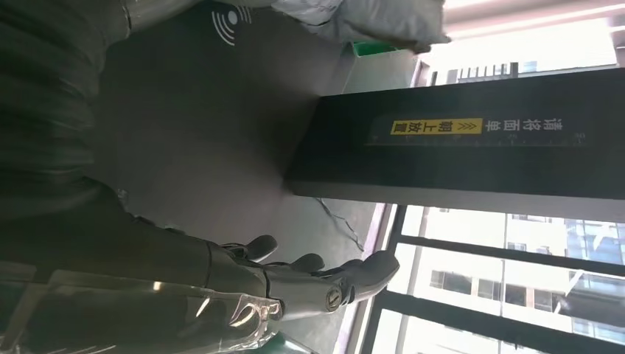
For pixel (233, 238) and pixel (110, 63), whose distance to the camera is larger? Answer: pixel (233, 238)
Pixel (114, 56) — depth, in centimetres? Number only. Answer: 22.0
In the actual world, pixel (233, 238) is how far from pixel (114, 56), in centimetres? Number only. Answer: 19.8
